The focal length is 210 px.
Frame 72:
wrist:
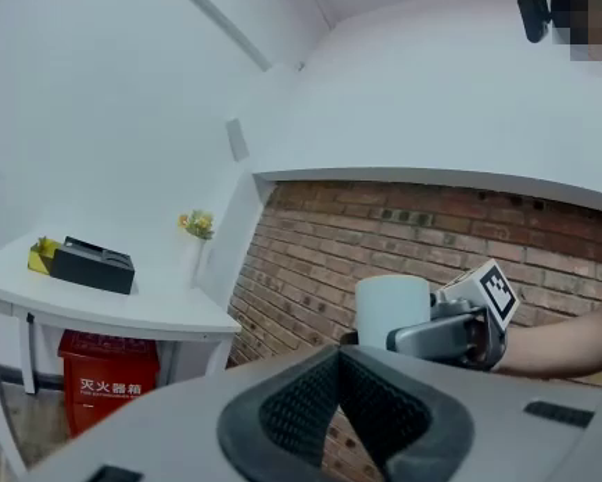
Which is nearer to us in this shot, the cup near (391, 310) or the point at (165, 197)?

the cup near (391, 310)

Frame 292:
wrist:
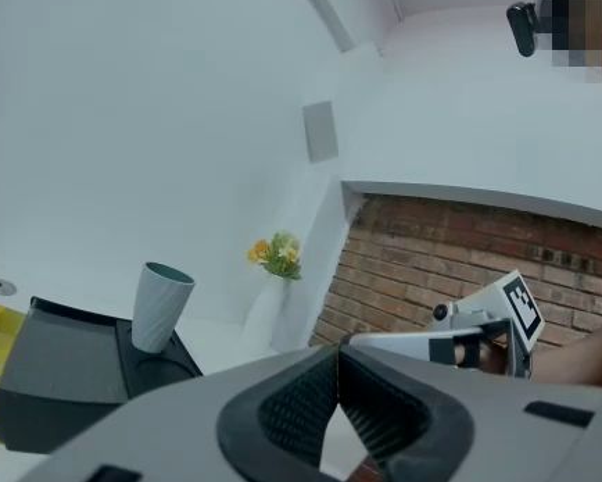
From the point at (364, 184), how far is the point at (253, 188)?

around 39.6 cm

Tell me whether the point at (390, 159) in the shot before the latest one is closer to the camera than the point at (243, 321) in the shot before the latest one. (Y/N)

Y

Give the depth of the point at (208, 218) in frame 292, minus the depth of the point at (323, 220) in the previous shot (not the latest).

-27.6 cm

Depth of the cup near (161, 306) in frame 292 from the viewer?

around 26.2 cm

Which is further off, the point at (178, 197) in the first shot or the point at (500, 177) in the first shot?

the point at (178, 197) in the first shot

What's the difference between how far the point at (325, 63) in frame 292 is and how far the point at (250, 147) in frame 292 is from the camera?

around 11.2 cm

